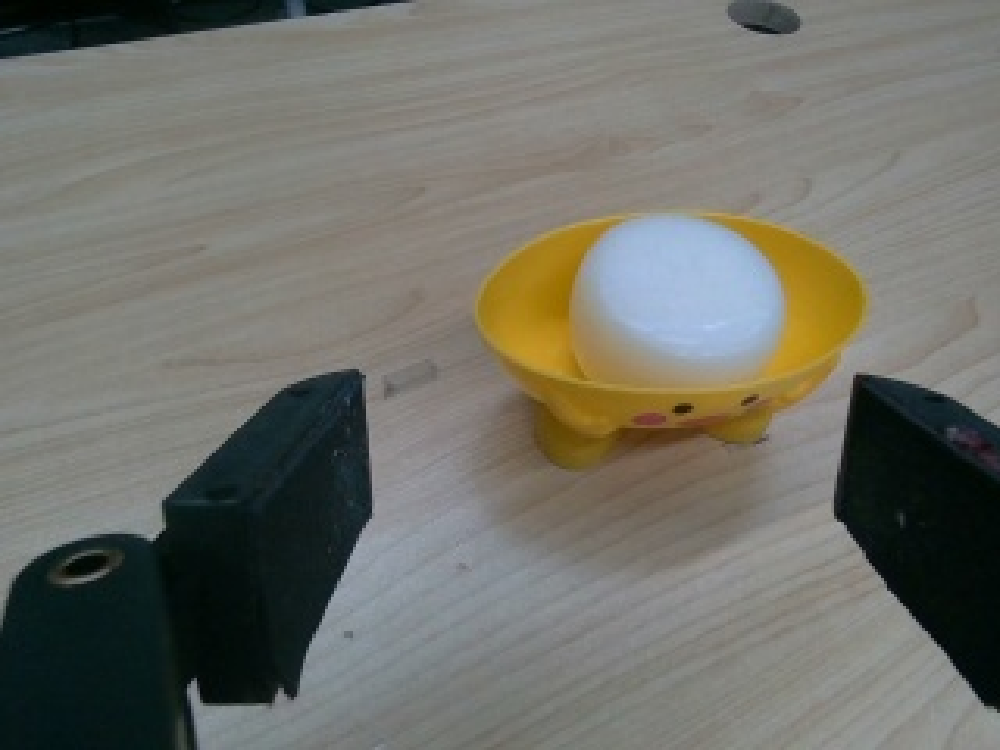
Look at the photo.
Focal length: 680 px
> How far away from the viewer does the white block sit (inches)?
About 7.8 in.
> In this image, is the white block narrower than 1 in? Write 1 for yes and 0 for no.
0
